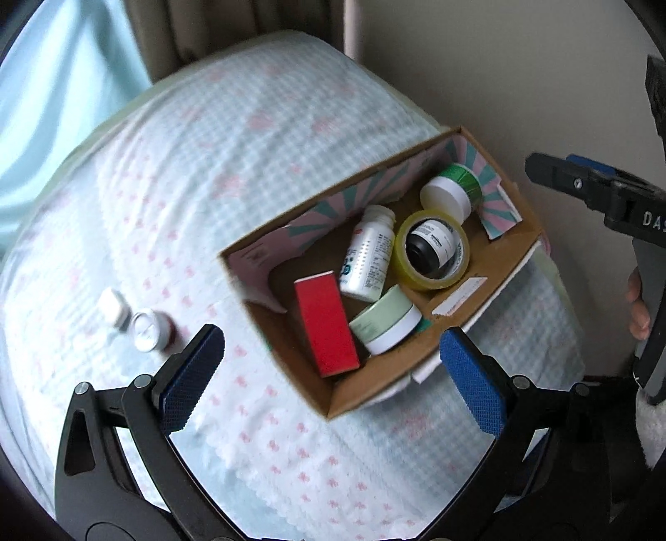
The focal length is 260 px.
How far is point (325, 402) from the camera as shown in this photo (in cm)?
19.8

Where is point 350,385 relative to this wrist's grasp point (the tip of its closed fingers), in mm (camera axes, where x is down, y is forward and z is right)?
(89, 89, 17)

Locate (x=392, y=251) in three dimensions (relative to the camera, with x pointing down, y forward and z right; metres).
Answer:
(-0.004, 0.287, 0.068)

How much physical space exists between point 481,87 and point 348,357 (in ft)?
1.882

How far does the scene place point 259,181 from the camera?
33.5cm

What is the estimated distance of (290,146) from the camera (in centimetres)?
35.3

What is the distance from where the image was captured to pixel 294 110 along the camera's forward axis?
0.374 metres

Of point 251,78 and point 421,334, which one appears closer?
point 421,334

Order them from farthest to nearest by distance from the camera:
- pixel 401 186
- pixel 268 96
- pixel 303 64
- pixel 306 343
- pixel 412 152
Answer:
1. pixel 303 64
2. pixel 268 96
3. pixel 401 186
4. pixel 306 343
5. pixel 412 152

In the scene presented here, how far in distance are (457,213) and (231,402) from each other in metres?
0.359

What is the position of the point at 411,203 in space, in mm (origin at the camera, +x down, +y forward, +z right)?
(-71, 332, 106)

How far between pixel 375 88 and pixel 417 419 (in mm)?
527

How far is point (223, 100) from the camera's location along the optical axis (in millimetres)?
379

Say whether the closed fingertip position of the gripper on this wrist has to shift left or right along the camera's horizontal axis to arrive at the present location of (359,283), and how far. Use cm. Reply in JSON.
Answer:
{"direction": "right", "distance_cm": 2.7}

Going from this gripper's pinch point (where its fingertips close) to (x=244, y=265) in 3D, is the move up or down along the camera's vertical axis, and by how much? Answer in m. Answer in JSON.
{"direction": "up", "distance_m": 0.025}

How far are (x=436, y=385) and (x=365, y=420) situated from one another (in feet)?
0.320

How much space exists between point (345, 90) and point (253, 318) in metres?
0.413

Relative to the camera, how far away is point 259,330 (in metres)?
0.195

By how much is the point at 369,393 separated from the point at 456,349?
4.74 inches

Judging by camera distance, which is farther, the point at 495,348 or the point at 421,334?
the point at 495,348

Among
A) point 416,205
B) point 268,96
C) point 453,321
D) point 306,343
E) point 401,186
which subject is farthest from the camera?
point 268,96

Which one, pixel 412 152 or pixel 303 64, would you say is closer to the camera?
pixel 412 152

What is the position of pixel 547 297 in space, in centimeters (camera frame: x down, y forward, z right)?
(6.9, 30.2, 34.7)

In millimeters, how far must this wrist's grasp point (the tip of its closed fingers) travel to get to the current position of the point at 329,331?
126

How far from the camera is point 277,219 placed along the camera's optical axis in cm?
22.0

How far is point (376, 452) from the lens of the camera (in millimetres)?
246

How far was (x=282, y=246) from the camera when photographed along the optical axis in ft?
0.855
